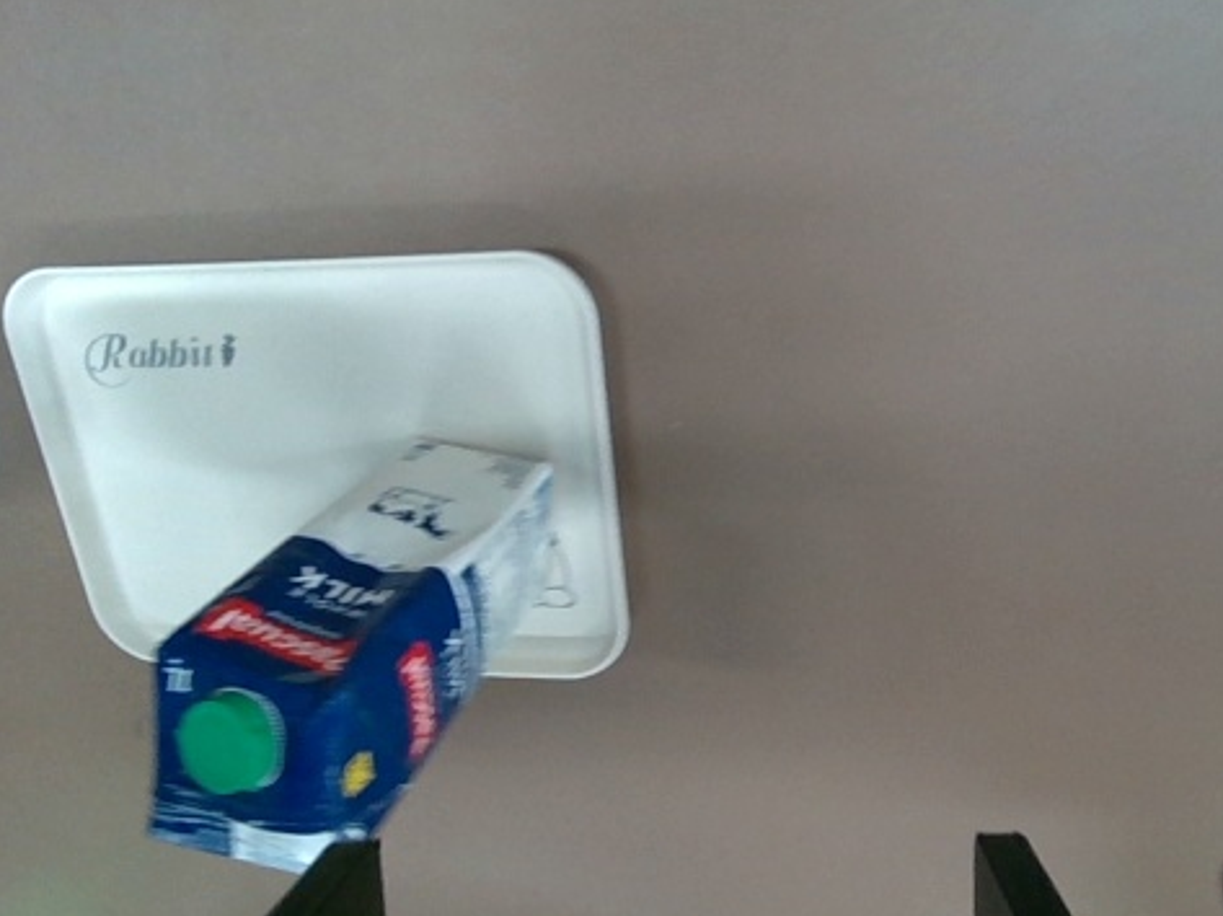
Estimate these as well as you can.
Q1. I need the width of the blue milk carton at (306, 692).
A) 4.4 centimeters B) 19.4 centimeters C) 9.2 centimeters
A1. C

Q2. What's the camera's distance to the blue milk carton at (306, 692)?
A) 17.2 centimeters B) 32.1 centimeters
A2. B

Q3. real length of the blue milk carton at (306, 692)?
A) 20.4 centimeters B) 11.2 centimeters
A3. A

